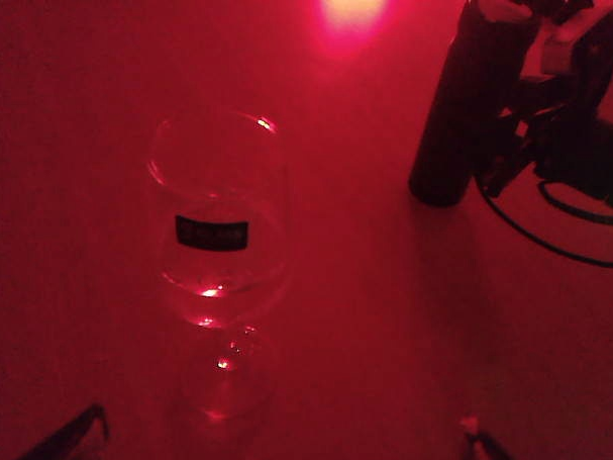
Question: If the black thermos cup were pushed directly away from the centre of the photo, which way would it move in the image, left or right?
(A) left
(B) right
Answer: (B)

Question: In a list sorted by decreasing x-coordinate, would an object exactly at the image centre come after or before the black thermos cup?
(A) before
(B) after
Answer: (B)

